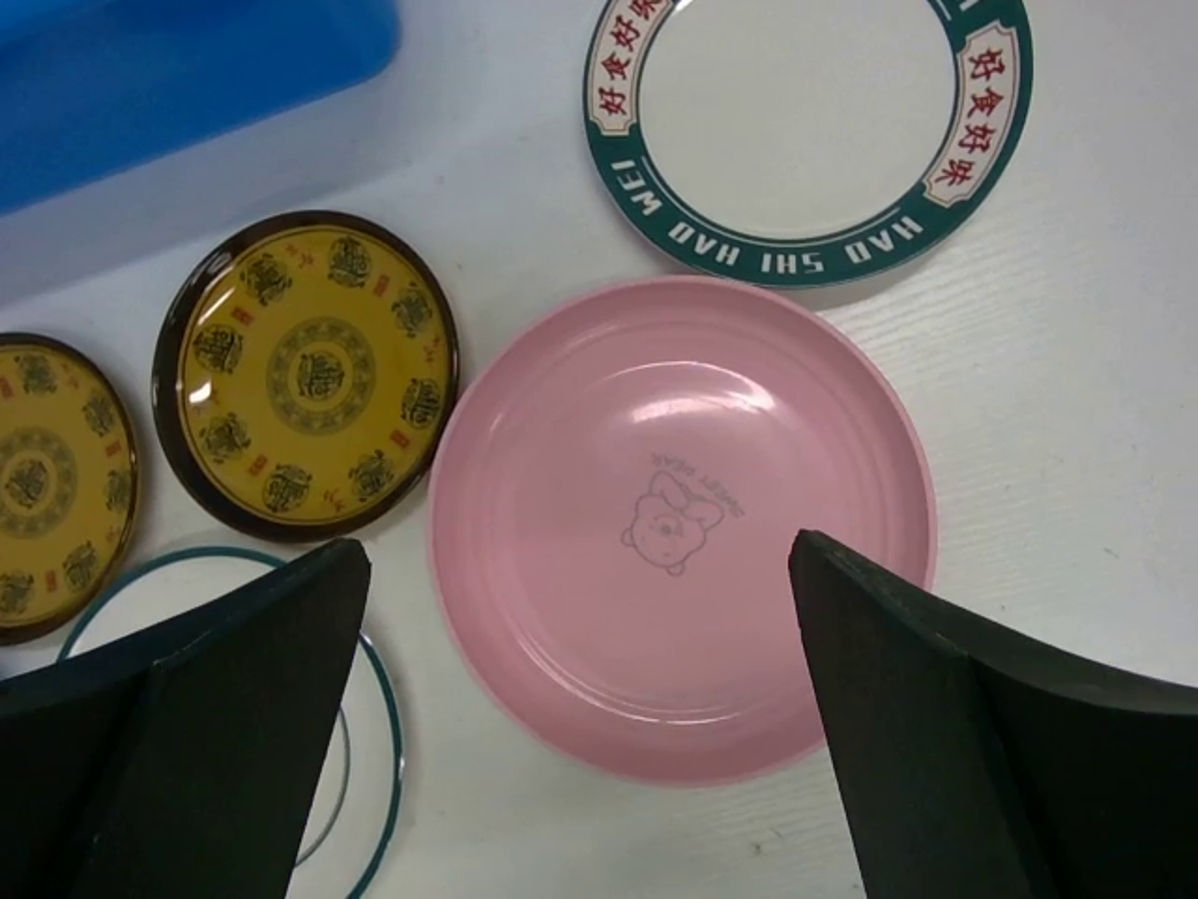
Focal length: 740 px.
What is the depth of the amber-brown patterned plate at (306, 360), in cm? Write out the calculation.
Physical span ≈ 15.4 cm
Edge pixels: (306, 212), (306, 540)
Span in pixels = 540 - 212 = 328 px
Distance from the camera = focal length · physical span / span in pixels = 740 · 15.4 / 328 = 34.7 cm
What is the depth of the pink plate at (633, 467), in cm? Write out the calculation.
Physical span ≈ 20.7 cm
Edge pixels: (536, 732), (812, 315)
Span in pixels = √((812 - 536)² + (732 - 315)²) = 500 px
Distance from the camera = focal length · physical span / span in pixels = 740 · 20.7 / 500 = 30.6 cm
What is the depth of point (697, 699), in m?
0.31
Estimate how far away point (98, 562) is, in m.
0.36
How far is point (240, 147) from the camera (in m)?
0.37
